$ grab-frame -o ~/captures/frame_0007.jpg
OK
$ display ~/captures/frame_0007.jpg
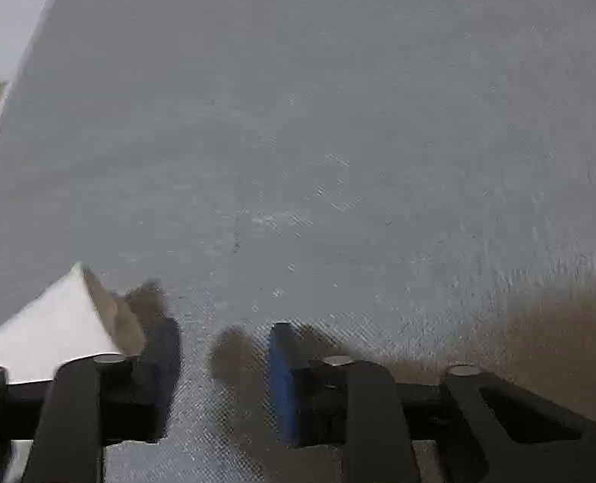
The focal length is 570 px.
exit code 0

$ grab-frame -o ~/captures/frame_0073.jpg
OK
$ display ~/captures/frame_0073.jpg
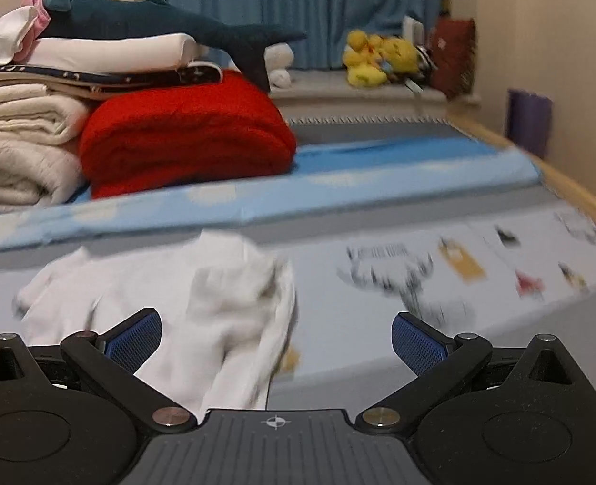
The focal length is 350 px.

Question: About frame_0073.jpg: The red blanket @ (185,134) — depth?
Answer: around 79.4 centimetres

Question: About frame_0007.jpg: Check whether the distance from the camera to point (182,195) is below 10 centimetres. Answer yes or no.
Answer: no

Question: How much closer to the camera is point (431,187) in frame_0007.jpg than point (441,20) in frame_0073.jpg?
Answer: 117.8 centimetres

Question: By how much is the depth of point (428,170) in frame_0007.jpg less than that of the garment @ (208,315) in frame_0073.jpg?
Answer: 26.7 centimetres

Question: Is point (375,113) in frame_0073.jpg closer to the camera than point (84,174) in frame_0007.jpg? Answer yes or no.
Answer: no

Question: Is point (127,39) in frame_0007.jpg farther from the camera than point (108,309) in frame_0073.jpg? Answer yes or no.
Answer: no

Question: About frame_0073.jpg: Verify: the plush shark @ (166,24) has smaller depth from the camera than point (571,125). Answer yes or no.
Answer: yes

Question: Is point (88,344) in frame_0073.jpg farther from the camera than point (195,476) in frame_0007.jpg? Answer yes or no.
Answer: no

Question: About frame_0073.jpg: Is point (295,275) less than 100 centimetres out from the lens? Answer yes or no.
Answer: yes

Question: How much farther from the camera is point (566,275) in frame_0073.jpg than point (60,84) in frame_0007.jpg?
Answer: 29.1 centimetres

